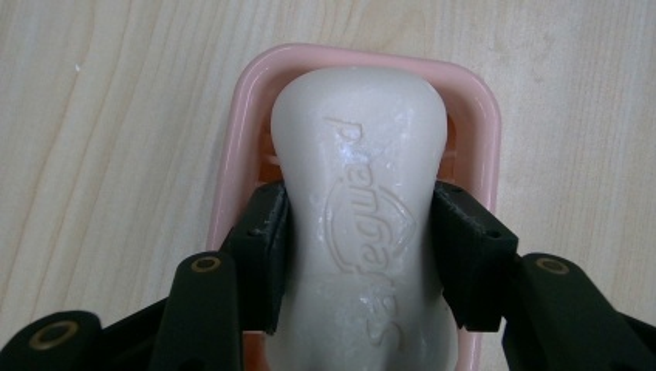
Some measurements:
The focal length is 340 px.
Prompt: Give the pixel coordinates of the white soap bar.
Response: column 364, row 192

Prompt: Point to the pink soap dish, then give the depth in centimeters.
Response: column 232, row 163, 10.5 centimeters

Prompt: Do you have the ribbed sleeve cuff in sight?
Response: No.

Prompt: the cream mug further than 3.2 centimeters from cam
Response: Not in frame.

